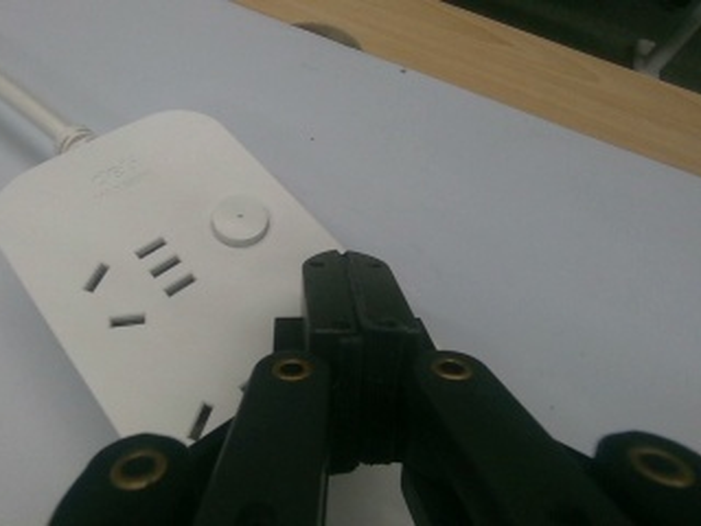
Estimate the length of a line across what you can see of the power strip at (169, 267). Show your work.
True size: about 6.5 cm
Edges: (60, 339), (286, 192)
Apparent size = sqrt((286 - 60)^2 + (339 - 192)^2) = 270 px
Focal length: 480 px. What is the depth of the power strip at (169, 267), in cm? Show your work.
Distance = focal length * true size / apparent size = 480 * 6.5 / 270 = 11.6 cm
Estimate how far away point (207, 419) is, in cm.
9.7
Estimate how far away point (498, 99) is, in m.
0.238
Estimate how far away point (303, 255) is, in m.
0.119
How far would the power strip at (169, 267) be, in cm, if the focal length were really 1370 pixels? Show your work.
Distance = focal length * true size / apparent size = 1370 * 6.5 / 270 = 33.0 cm
